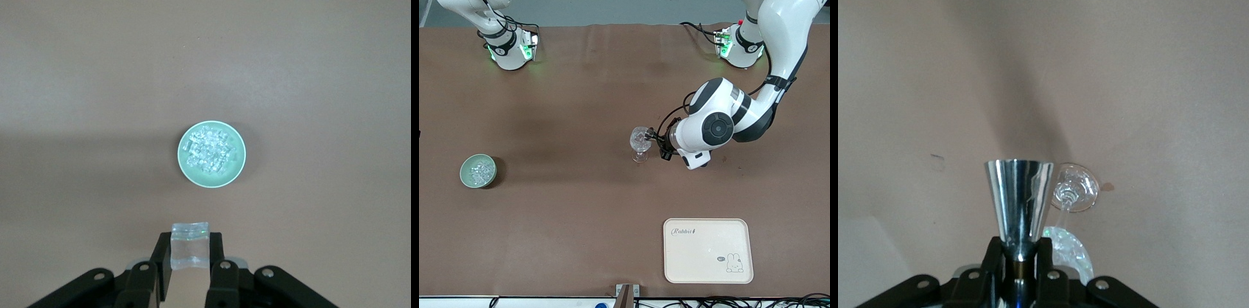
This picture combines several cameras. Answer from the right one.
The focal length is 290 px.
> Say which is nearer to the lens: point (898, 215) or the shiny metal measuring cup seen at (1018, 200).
The shiny metal measuring cup seen at (1018, 200) is closer.
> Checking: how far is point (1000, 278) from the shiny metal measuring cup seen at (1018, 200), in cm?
About 4.1 cm, straight-line.
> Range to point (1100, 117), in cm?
Its depth is about 30.8 cm.
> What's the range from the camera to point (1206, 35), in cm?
25.4 cm.
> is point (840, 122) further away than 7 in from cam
Yes.
